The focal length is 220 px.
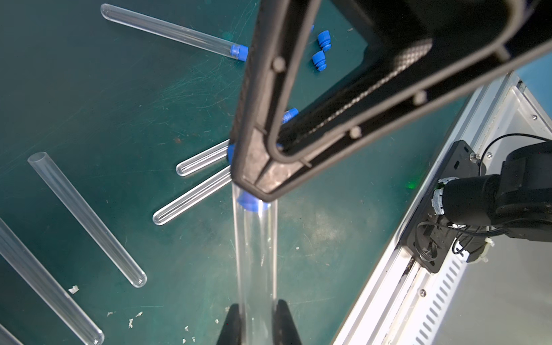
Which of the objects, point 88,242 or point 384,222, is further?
point 384,222

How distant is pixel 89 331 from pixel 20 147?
0.562ft

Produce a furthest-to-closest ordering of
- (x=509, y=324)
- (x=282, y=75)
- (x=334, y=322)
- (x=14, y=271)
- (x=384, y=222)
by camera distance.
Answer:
1. (x=509, y=324)
2. (x=384, y=222)
3. (x=334, y=322)
4. (x=14, y=271)
5. (x=282, y=75)

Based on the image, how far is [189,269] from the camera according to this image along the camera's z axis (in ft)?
0.751

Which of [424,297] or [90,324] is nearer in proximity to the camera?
[90,324]

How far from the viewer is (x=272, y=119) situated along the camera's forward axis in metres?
0.063

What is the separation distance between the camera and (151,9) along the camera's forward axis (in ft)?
0.791

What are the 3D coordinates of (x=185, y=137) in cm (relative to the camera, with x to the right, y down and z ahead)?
(-10.1, -3.6, 24.0)

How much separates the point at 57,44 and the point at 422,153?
47.8 cm

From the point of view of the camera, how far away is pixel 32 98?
194mm

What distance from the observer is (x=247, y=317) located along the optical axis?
0.285 ft

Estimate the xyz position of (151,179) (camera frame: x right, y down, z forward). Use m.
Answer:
(-0.130, 0.007, 0.224)

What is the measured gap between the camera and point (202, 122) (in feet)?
0.815

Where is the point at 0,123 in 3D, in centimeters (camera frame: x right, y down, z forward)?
(-25.2, -4.3, 18.4)

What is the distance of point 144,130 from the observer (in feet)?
0.742

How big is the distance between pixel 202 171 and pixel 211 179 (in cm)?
1.3

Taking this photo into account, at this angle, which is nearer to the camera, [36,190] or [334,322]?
[36,190]

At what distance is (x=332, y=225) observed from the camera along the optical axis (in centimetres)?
29.5

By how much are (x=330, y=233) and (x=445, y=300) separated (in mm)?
209

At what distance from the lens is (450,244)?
350 millimetres

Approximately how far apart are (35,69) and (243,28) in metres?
0.220

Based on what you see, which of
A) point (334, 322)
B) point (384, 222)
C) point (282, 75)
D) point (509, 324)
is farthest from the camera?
point (509, 324)

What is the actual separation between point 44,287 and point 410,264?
423 mm
